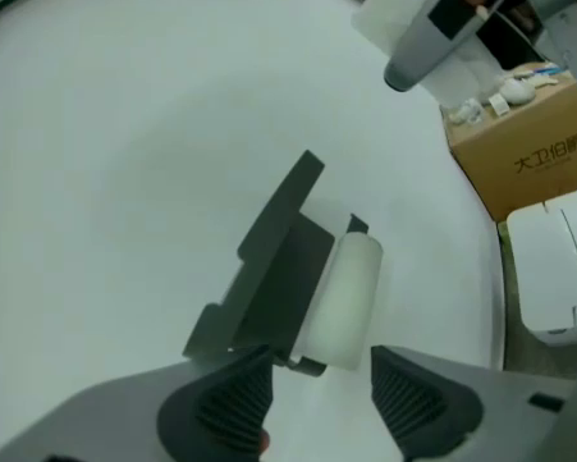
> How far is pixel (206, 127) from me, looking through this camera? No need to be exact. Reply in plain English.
23cm, roughly.
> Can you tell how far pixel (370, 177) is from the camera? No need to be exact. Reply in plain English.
It's 31cm away.
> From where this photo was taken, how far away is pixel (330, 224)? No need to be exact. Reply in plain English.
I'd estimate 25cm.
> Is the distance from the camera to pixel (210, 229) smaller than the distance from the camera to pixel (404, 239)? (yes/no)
yes
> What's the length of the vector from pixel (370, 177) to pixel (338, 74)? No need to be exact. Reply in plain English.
Close to 30cm.
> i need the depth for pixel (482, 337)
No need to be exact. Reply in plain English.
It's about 34cm away.
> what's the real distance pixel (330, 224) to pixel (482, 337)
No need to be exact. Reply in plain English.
About 61cm apart.
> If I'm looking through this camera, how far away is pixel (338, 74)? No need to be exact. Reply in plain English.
The camera is 40cm from pixel (338, 74).
